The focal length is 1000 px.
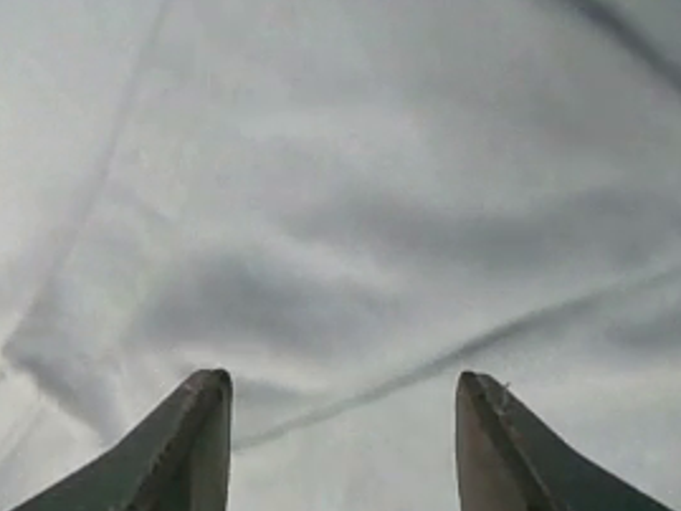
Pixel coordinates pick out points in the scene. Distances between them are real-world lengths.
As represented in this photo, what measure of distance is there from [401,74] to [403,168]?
20 millimetres

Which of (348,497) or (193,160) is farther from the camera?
(348,497)

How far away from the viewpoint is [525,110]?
7.51 inches

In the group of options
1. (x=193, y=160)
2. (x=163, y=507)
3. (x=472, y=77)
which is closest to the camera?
(x=163, y=507)

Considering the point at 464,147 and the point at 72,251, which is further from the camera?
the point at 72,251

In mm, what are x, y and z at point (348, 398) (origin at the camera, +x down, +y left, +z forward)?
(39, -2, 268)

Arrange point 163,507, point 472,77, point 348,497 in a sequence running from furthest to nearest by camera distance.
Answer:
point 348,497 > point 472,77 > point 163,507

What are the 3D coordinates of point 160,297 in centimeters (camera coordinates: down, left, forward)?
(1.2, 5.3, 29.2)

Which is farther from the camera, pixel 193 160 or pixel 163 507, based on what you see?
pixel 193 160

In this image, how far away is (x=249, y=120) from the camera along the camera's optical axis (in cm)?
23.2

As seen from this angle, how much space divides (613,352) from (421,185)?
5.4 cm

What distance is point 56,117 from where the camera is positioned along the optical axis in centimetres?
27.6

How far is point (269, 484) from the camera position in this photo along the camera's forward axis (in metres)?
0.303

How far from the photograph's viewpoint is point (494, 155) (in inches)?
7.83

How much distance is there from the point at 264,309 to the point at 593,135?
11.4 centimetres

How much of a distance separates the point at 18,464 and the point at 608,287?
10.62 inches

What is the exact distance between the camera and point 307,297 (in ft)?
0.826

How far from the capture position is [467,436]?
0.461 feet

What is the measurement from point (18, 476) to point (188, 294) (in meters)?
0.157

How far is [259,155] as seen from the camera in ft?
0.770

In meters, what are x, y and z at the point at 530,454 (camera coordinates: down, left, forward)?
(0.022, -0.021, 0.107)

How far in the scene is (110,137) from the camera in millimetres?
266
